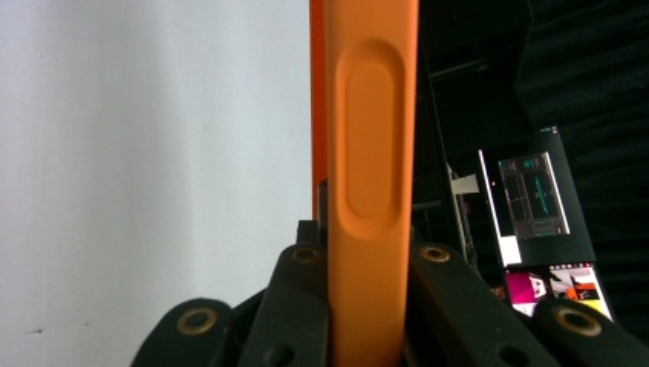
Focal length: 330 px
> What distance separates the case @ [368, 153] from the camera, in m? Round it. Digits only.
0.05
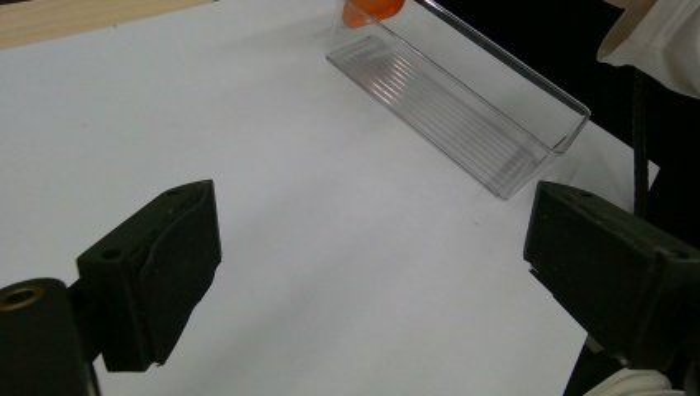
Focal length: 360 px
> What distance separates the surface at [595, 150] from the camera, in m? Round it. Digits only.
0.44
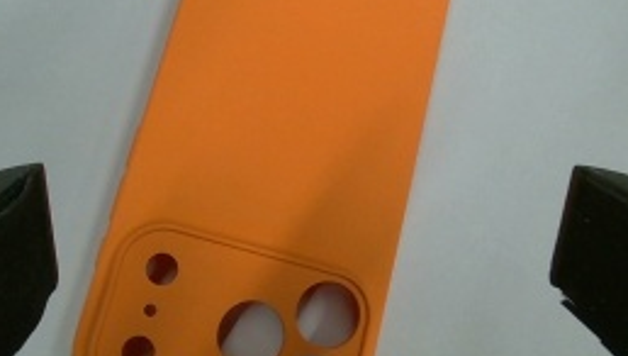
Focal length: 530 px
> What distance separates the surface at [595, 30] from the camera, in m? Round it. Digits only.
0.19
